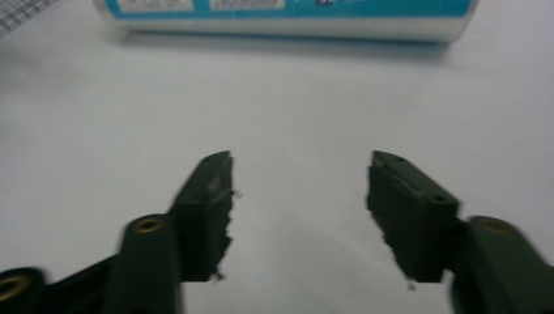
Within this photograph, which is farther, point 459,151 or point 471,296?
point 459,151

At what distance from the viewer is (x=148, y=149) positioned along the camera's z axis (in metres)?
0.212

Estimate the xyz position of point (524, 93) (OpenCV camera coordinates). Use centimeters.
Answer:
(16.2, -4.1, 18.4)

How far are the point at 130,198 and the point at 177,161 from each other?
1.56 inches

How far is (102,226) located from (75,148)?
7.9 cm

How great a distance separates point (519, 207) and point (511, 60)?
110mm

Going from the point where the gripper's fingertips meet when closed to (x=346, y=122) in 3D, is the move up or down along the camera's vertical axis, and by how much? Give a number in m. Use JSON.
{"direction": "up", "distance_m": 0.030}

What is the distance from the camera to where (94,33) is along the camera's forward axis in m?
0.299

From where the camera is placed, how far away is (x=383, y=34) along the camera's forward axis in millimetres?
212

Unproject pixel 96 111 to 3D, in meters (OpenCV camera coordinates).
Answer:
(-0.154, -0.038, 0.241)

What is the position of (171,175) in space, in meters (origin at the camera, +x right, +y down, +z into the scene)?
(-0.073, 0.013, 0.198)

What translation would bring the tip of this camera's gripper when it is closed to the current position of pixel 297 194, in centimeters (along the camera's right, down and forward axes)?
(0.4, 1.7, 6.4)

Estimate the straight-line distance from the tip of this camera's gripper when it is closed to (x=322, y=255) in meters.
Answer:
0.067

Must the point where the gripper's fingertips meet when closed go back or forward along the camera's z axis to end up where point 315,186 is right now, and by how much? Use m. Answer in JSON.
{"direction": "forward", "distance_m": 0.064}

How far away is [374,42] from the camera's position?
0.227 metres

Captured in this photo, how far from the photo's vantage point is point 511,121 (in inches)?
6.96

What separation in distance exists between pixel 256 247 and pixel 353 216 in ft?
0.193

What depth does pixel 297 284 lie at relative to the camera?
151 millimetres

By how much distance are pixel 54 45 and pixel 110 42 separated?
0.224 feet

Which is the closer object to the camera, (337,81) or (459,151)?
(459,151)

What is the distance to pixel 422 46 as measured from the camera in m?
0.217

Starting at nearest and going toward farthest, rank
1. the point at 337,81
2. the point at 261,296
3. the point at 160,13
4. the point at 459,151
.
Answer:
the point at 261,296, the point at 459,151, the point at 337,81, the point at 160,13

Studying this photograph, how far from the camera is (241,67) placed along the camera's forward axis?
0.782 ft

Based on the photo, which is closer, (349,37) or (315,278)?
(315,278)

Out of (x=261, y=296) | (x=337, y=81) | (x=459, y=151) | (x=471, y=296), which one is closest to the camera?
(x=471, y=296)

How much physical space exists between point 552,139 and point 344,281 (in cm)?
15.0

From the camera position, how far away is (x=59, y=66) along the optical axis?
28.0cm
